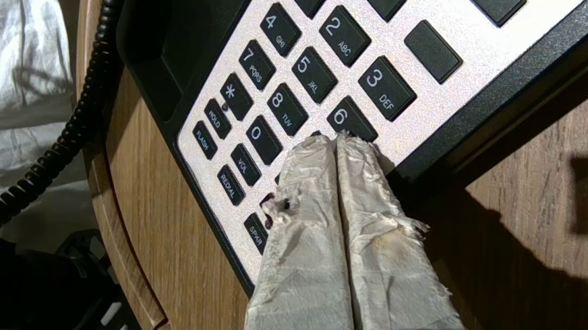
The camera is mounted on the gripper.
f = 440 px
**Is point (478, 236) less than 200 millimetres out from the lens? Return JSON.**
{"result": true}

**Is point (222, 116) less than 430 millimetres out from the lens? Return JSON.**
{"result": true}

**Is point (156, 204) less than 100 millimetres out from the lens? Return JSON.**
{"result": false}

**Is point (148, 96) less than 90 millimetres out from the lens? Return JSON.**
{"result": false}

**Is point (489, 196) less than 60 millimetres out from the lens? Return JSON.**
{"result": false}

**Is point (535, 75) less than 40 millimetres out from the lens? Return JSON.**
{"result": false}

